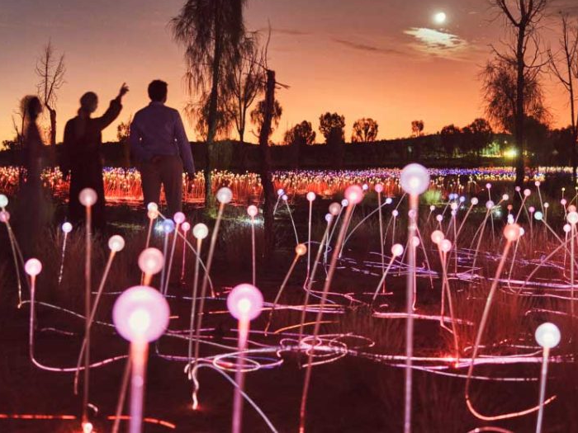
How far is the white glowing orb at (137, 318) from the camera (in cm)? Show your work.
Opposite edges: (111, 313), (170, 313)
Physical span ≈ 12.7 cm
Span in pixels = 170 - 111 = 59 px
Focal length ≈ 680 px
Depth = focal length · physical span / span in pixels = 680 · 12.7 / 59 = 146.4 cm
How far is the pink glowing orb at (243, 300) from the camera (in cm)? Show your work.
Opposite edges: (245, 283), (245, 321)
Physical span ≈ 13.0 cm
Span in pixels = 321 - 283 = 38 px
Depth = focal length · physical span / span in pixels = 680 · 13.0 / 38 = 232.6 cm
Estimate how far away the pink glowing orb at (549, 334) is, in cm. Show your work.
Opposite edges: (547, 322), (547, 349)
Physical span ≈ 9.8 cm
Span in pixels = 349 - 322 = 27 px
Depth = focal length · physical span / span in pixels = 680 · 9.8 / 27 = 246.8 cm
